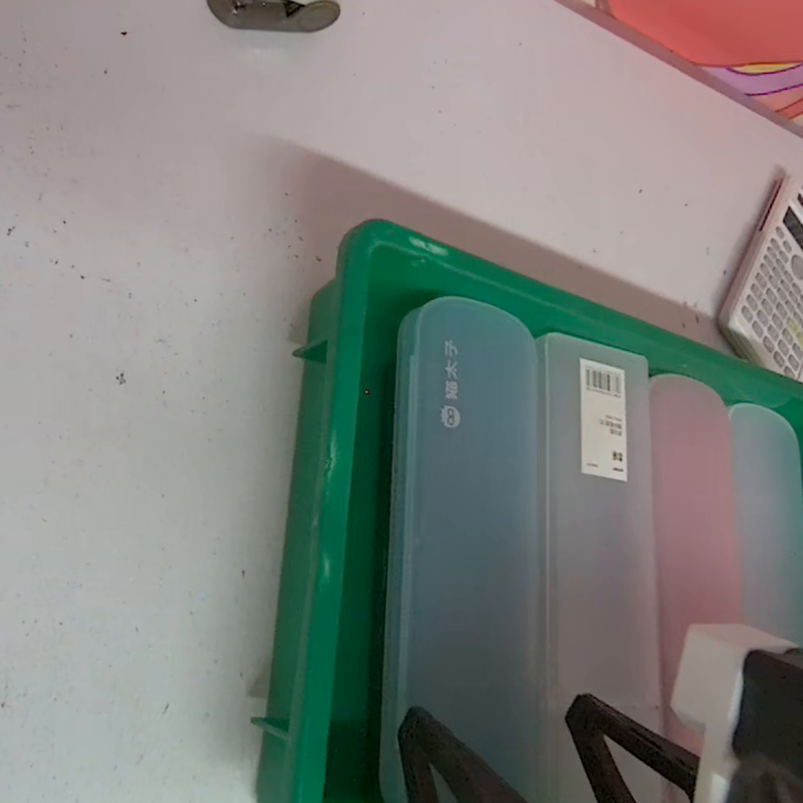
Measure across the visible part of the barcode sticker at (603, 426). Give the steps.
Actual size ≈ 5.7 cm
Opposite edges: (602, 364), (604, 477)
Apparent size = sqrt((604 - 602)^2 + (477 - 364)^2) = 113 px
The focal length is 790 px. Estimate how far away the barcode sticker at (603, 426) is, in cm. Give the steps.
Distance = focal length * actual size / apparent size = 790 * 5.7 / 113 = 39.8 cm
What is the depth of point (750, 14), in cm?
59.2
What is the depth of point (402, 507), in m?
0.360
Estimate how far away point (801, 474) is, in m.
0.502
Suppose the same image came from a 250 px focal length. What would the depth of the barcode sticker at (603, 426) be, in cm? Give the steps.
Distance = focal length * actual size / apparent size = 250 * 5.7 / 113 = 12.6 cm
